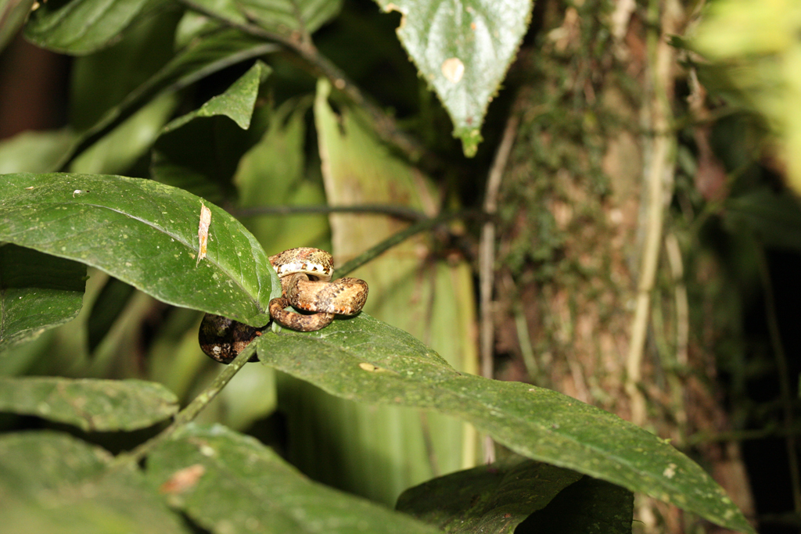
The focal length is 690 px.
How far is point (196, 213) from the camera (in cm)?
17.2
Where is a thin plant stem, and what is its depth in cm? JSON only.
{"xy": [331, 209], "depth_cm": 27.3}
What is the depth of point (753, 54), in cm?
22.6
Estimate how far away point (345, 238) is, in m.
0.29
